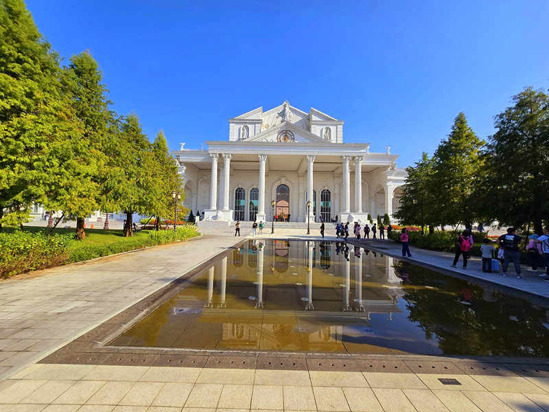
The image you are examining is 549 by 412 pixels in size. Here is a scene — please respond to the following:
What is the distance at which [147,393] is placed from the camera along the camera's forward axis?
2471mm

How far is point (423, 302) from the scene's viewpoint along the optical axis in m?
5.62

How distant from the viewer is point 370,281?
24.6 feet

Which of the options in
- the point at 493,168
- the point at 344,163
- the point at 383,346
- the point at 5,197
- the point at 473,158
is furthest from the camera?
the point at 344,163

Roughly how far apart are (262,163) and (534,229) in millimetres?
27813

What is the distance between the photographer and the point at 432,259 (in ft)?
38.1

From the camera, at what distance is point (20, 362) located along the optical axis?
116 inches

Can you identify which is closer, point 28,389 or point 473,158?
point 28,389

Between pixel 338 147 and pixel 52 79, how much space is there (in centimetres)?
3164

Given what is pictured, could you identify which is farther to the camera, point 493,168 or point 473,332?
point 493,168

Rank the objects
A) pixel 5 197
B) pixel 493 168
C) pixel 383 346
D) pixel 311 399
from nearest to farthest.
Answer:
pixel 311 399, pixel 383 346, pixel 5 197, pixel 493 168

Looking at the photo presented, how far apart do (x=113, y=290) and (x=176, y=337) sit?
3.17 m

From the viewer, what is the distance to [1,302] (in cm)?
499

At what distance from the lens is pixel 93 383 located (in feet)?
8.60

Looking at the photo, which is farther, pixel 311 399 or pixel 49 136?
pixel 49 136

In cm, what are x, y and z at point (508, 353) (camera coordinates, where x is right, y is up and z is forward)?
(325, -205, 341)

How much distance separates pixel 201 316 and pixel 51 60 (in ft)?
40.2

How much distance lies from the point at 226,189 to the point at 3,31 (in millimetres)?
27531

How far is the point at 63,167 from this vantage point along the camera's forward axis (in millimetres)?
8570

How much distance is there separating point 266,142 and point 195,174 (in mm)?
16768

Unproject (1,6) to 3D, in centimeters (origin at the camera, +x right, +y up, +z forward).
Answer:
(-967, 705, 870)

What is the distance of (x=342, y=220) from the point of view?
33969 mm

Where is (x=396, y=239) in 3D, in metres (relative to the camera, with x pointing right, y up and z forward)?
(10.23, -2.84, 20.55)
